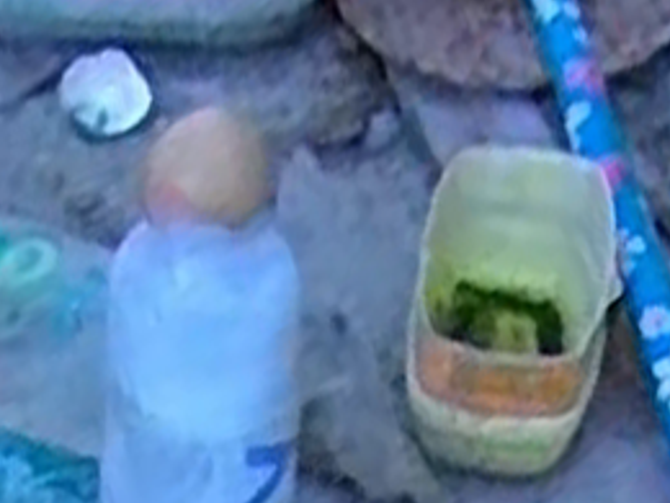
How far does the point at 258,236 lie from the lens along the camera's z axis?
2.156 feet

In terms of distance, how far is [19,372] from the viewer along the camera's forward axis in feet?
2.784

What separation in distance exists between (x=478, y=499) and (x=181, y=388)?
186 millimetres

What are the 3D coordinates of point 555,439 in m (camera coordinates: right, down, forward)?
(0.086, 0.073, 0.814)

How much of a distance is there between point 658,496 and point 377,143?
0.900 ft

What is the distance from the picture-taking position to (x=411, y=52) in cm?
100.8

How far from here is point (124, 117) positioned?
3.210 ft

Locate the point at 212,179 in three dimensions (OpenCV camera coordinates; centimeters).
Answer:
(-3.8, -2.3, 64.6)

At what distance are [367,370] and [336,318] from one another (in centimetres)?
2.7

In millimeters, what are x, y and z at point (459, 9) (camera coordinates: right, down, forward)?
(64, -123, 1049)

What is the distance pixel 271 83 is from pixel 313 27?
0.036 meters

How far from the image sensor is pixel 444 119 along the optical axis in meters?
1.005

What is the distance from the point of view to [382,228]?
38.87 inches

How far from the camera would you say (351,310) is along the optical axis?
0.917 metres

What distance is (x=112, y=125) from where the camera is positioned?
0.983m

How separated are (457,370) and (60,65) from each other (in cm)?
33.5

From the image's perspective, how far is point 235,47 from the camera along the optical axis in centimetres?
107.2

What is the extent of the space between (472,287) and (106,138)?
19.4 cm
